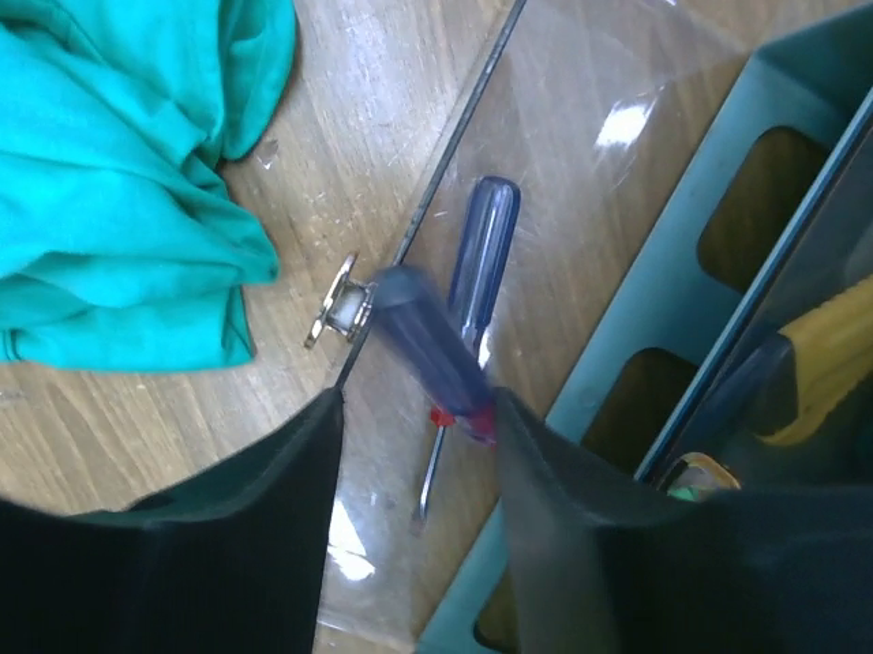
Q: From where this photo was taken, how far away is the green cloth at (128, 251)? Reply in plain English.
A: 16.1 centimetres, roughly.
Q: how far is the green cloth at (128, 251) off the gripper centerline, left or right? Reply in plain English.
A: Best guess: 8.8 centimetres left.
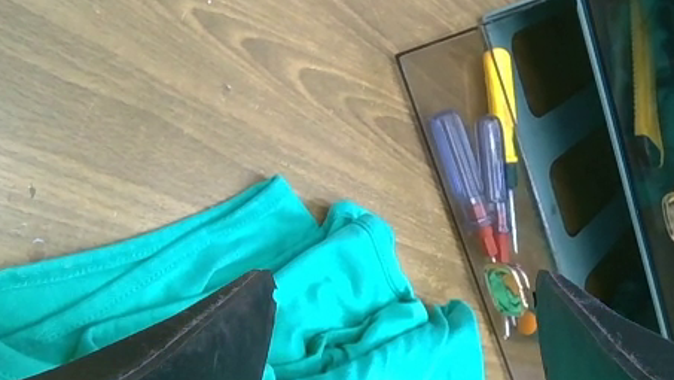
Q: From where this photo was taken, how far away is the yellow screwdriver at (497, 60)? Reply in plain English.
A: 42.6 centimetres, roughly.
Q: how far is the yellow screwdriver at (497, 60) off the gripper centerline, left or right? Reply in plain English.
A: Best guess: 5.9 centimetres right.
